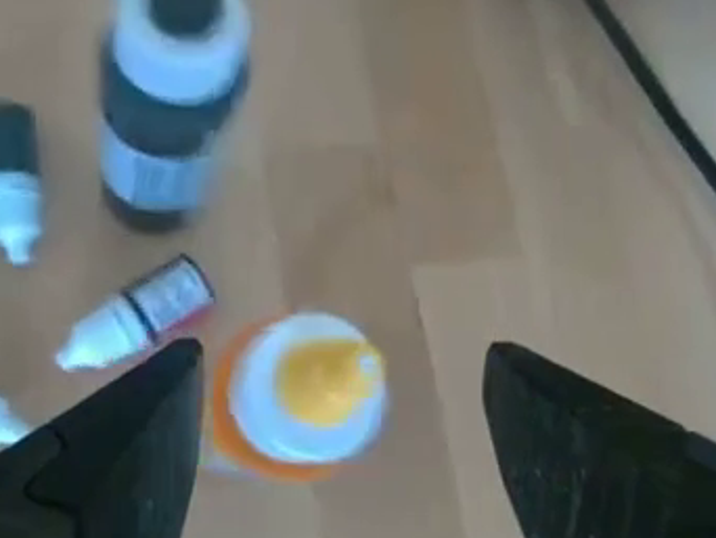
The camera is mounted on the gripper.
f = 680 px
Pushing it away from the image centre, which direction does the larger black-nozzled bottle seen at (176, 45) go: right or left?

left

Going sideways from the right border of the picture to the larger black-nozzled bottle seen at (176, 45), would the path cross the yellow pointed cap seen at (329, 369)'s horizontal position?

yes

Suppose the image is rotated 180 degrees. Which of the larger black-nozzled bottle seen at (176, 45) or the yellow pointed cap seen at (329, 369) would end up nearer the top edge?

the yellow pointed cap

